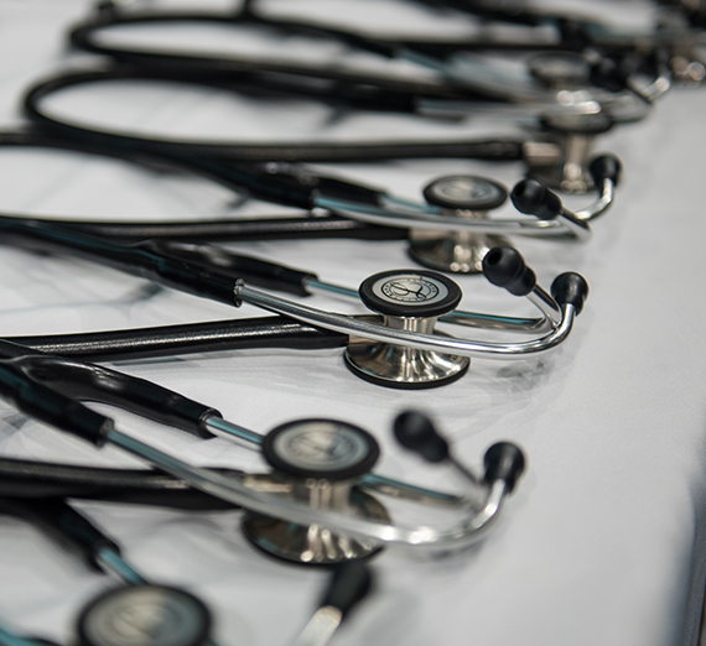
[request] Do you know how wide the stethoscope bell seen at <320, 486> is? Roughly is fine.
[reply] 2 in
[request] Guess how far the black rubber tubing seen at <186, 339> is from the lens. Roughly is fine.
[reply] 20 in
[request] In this picture, how far from the camera is the metal binaural tube seen at <313, 515>? Roughly is fine.
[reply] 15 in
